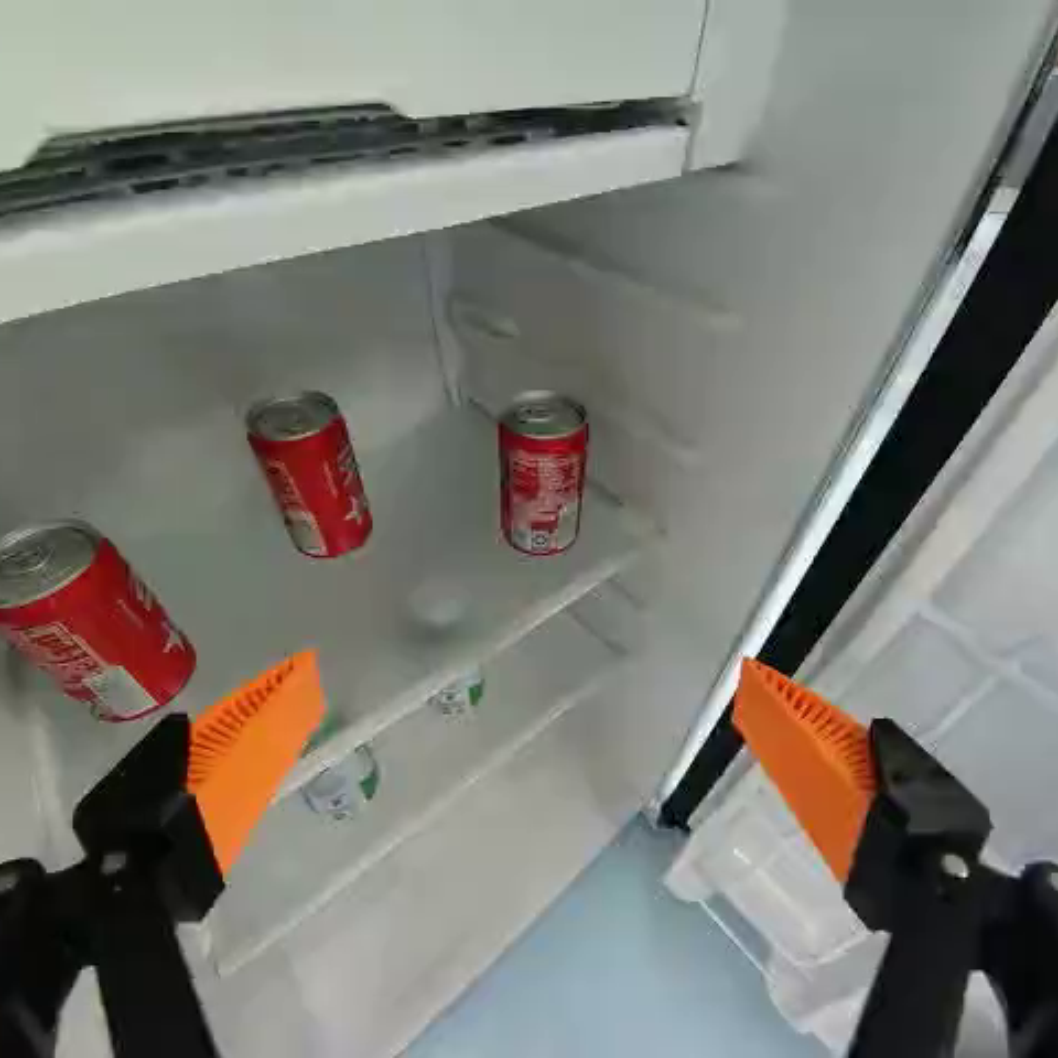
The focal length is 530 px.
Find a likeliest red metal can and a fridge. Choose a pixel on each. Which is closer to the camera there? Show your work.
Likeliest red metal can: pixel (545, 424), depth: about 31.8 cm
Fridge: pixel (113, 225), depth: about 11.5 cm
Comparison: 11.5 < 31.8
Answer: fridge
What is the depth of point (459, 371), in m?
0.50
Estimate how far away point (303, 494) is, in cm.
32.8
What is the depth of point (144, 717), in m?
0.29
